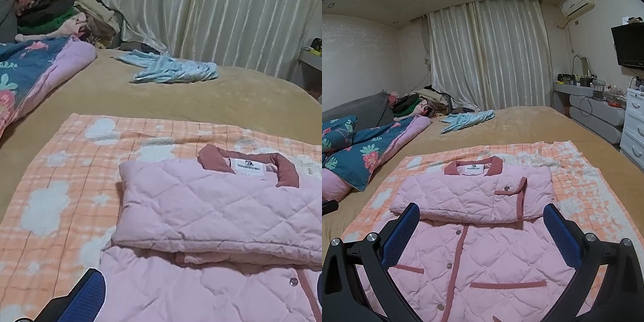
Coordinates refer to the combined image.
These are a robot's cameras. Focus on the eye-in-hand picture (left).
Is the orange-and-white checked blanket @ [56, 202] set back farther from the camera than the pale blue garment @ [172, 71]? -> no
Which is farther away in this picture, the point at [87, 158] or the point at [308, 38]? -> the point at [308, 38]
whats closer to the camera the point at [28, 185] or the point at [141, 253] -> the point at [141, 253]
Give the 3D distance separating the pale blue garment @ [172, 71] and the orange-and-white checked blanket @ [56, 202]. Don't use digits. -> eighty-nine centimetres
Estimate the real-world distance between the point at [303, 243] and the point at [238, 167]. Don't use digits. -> twenty-six centimetres
